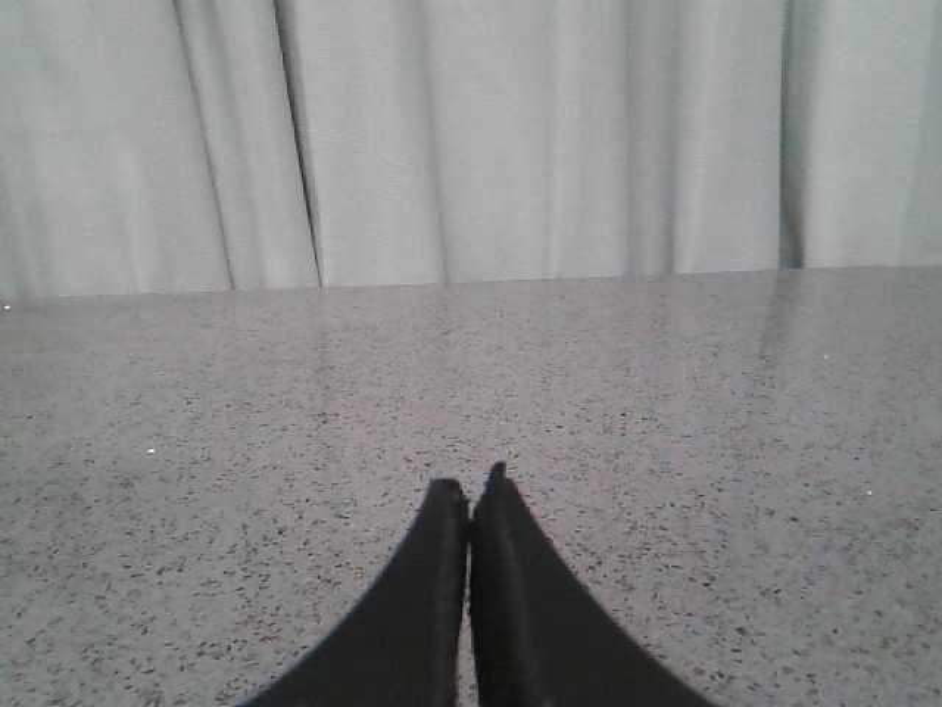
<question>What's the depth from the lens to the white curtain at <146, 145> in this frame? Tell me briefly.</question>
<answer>Approximately 56.3cm.</answer>
